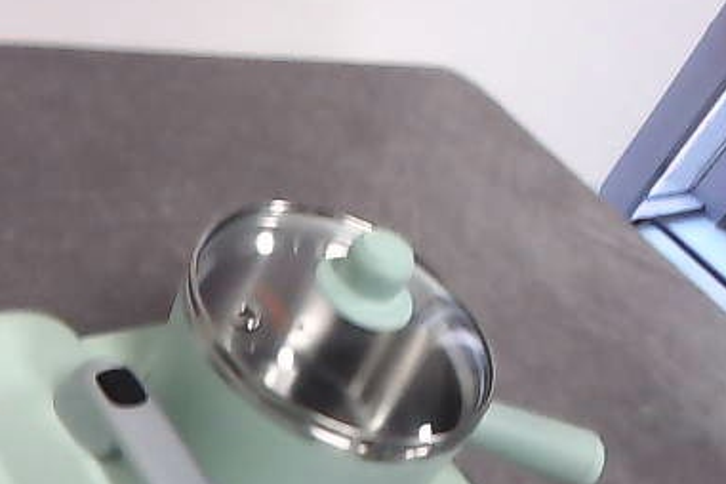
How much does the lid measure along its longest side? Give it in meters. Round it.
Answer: Around 0.15 m.
